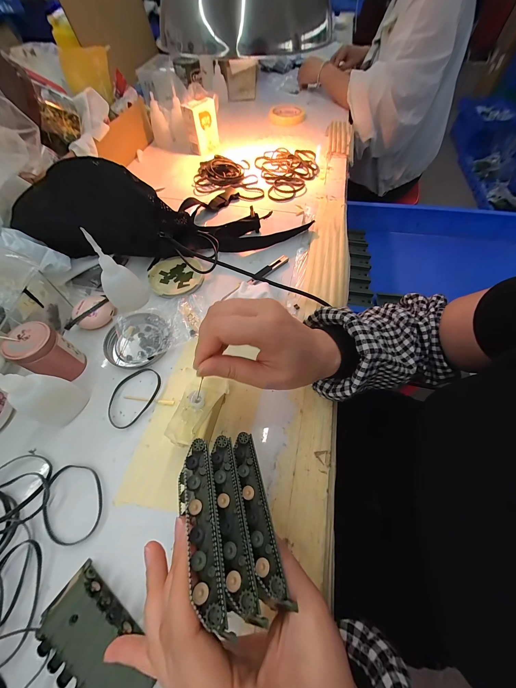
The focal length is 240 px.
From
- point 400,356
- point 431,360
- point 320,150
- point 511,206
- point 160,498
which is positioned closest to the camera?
point 160,498

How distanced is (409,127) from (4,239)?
3.285 feet

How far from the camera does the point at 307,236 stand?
16.76 inches

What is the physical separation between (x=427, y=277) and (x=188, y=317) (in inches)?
29.05

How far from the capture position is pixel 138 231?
336 mm

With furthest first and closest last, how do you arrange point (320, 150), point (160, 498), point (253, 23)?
point (320, 150)
point (253, 23)
point (160, 498)

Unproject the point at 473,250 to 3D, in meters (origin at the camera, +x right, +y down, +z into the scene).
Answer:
(0.591, -0.257, 0.668)

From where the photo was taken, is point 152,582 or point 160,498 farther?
point 160,498

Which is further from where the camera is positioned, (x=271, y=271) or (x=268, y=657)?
(x=271, y=271)

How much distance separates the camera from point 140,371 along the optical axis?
29.2 centimetres

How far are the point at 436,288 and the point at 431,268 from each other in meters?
0.064

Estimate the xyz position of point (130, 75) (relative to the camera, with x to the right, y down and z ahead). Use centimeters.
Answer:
(-34.5, -72.6, 66.1)

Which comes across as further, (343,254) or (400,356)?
(343,254)

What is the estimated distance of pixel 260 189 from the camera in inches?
19.47

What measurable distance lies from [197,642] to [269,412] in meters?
0.172

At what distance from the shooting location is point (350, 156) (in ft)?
1.913

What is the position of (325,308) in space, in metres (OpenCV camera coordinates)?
(0.071, -0.037, 0.255)

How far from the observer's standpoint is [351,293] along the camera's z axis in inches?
22.23

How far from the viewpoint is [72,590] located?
0.630 feet

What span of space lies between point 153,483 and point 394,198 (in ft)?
4.180

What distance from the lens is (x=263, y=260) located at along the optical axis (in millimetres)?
396

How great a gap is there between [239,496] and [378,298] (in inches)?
21.03

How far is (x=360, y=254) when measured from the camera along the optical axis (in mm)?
630
